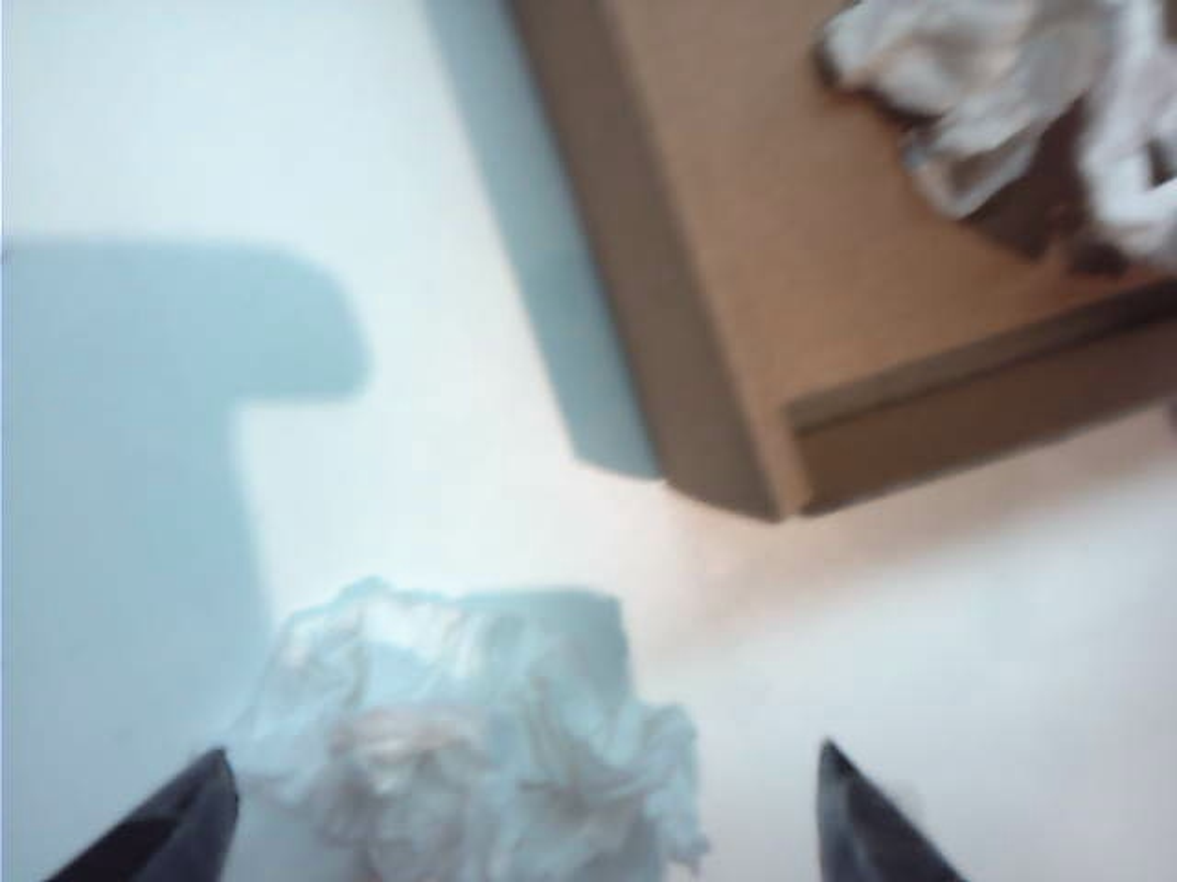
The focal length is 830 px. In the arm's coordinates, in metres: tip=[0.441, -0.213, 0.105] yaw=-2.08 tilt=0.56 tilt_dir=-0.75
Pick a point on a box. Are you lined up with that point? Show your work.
Box: at (835, 344)
Spot straight below the gripper: (504, 654)
Offset right in the picture ≈ 0.064 m
Offset up in the picture ≈ 0.062 m
Picture right, in the arm's axes = (cos(yaw), sin(yaw)) = (cos(-2.08), sin(-2.08)) = (-0.487, -0.873)
Picture up, in the arm's axes = (-sin(yaw), cos(yaw)) = (0.873, -0.487)
Move = offset right · picture right + offset up · picture up = 0.064 · (-0.487, -0.873) + 0.062 · (0.873, -0.487) = (0.023, -0.086) m
Target = tip + move = (0.441, -0.213) + (0.023, -0.086) = (0.464, -0.299) m
Length of the move = √(0.023² + (-0.086)²) = 0.089 m
Lined up (within 0.02 m)? 0.089 ≥ 0.02, so no
